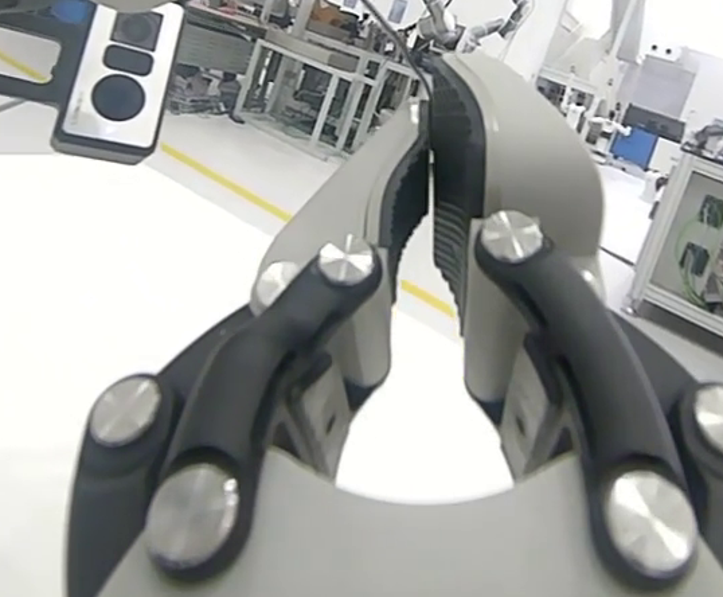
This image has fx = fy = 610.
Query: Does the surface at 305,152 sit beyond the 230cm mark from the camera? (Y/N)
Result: Y
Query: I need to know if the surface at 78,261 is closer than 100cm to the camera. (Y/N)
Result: Y
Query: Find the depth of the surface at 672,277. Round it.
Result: Around 314cm
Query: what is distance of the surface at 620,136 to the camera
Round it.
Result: Around 654cm
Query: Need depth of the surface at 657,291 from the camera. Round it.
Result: Around 314cm
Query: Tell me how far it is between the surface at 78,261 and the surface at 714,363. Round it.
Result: Around 303cm
